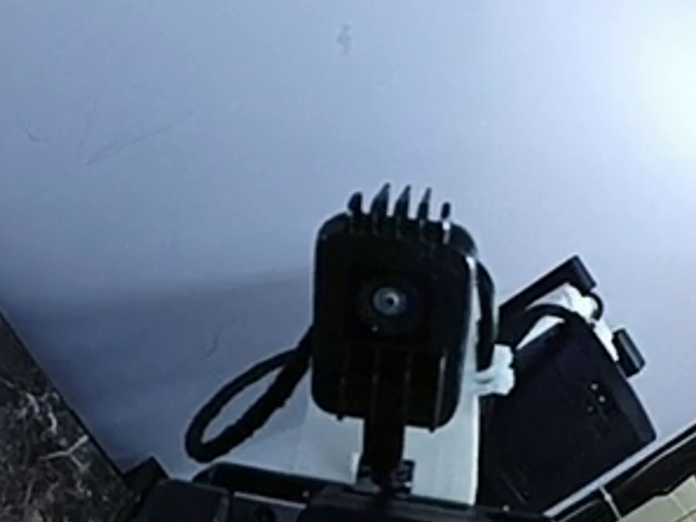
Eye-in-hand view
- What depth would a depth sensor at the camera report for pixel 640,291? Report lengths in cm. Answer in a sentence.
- From the lens, pixel 640,291 is about 72.9 cm away.
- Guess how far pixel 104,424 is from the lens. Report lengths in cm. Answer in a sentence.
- The estimated depth of pixel 104,424 from the camera is 76.6 cm.
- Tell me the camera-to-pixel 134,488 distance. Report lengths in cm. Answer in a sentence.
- Pixel 134,488 has a depth from the camera of 71.3 cm.
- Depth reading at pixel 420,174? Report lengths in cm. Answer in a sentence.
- The estimated depth of pixel 420,174 from the camera is 71.9 cm.
